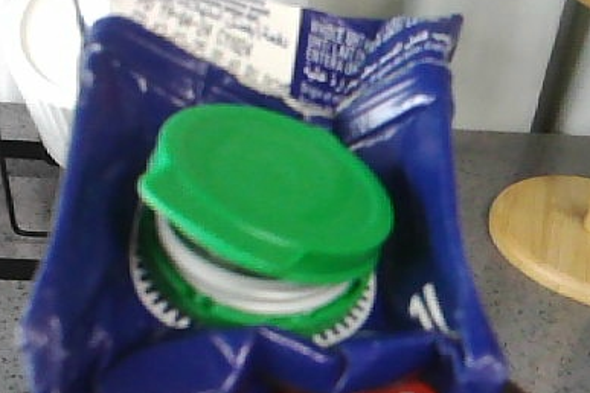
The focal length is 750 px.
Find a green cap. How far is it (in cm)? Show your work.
Pixel: (256, 185)
Opposite edges: (155, 146), (383, 241)
Apparent size = sqrt((383 - 155)**2 + (241 - 146)**2) = 247 px
Real size ~ 2.6 cm
Depth = focal length * real size / apparent size = 750 * 2.6 / 247 = 7.9 cm
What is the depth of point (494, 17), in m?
0.541
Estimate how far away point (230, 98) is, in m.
0.095
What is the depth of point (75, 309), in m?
0.067
